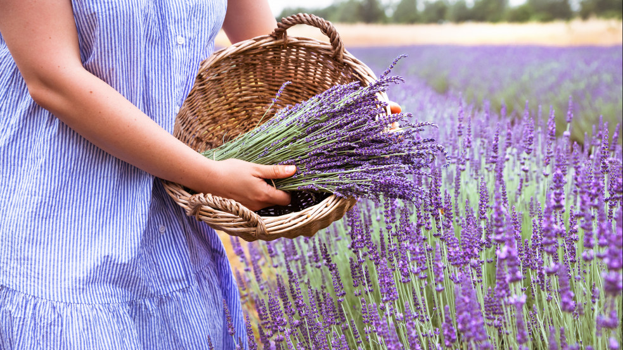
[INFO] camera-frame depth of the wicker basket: 120 cm.
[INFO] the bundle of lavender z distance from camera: 94 cm.
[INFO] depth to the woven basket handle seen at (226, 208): 87 cm.
